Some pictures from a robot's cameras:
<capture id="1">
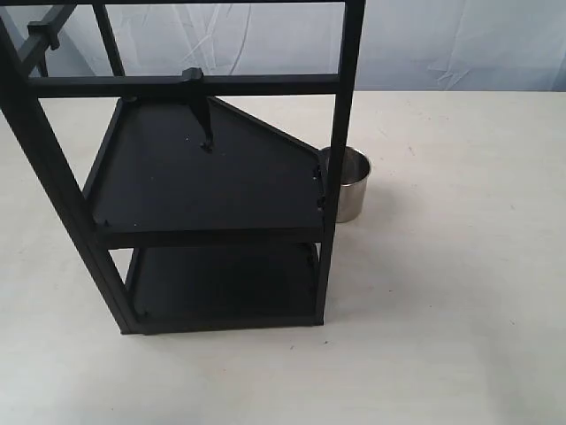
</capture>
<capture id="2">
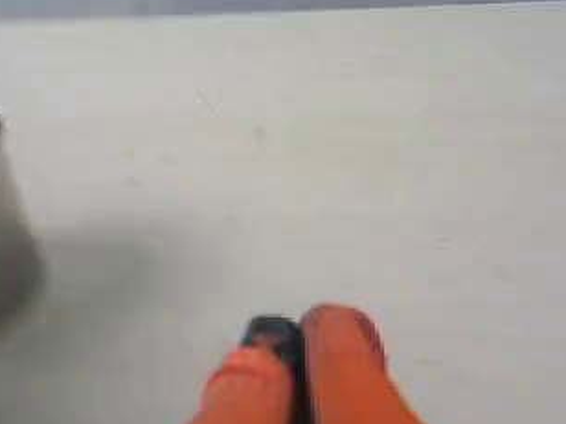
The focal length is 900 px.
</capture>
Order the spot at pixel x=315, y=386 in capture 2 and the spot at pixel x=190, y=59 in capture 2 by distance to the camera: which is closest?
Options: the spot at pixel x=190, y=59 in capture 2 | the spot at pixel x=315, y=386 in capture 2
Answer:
the spot at pixel x=315, y=386 in capture 2
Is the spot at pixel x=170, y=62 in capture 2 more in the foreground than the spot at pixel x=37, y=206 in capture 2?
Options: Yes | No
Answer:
No
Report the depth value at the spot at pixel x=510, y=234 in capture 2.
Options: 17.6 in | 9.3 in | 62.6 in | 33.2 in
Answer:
17.6 in
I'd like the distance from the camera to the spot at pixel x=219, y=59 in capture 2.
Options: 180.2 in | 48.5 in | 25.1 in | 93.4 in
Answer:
25.1 in
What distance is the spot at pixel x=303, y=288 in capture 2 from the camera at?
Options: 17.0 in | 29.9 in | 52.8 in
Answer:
17.0 in
